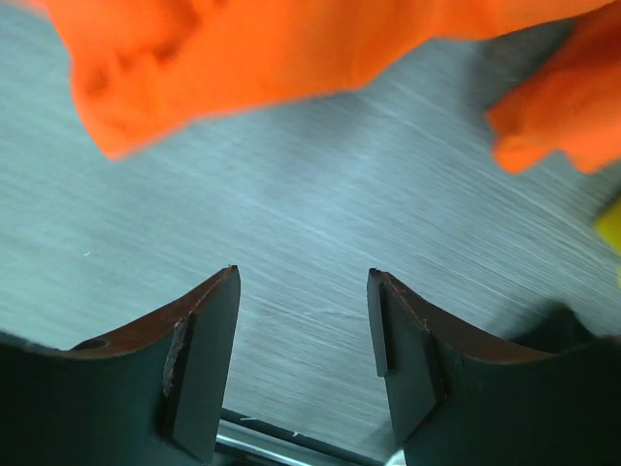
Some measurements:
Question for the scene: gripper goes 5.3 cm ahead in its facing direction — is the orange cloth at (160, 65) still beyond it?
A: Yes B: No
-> A
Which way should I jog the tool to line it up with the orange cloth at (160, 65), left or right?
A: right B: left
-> B
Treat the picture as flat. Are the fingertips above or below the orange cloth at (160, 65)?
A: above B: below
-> B
